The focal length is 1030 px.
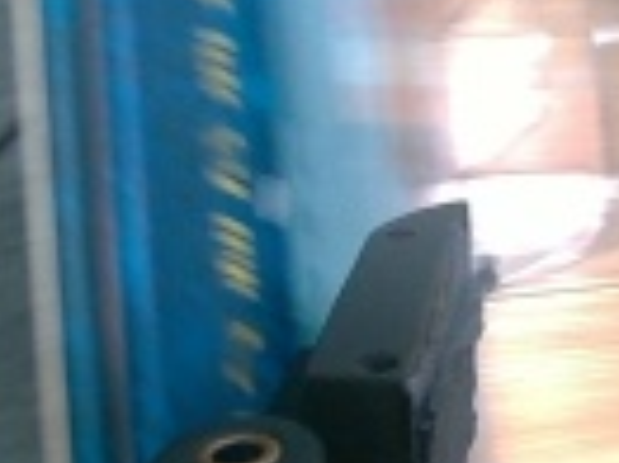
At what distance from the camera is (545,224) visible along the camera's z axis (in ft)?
1.261

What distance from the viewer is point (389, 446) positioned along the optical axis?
76mm

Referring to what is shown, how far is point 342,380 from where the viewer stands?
0.077 metres

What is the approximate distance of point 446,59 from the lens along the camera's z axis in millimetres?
390

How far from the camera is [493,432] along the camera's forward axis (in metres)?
0.368

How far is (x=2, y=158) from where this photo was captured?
0.999 meters

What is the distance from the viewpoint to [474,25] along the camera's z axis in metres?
0.394

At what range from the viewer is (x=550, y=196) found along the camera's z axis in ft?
1.268

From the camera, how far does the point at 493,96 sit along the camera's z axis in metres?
0.391

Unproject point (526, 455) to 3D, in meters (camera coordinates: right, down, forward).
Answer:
(0.080, 0.083, 0.368)
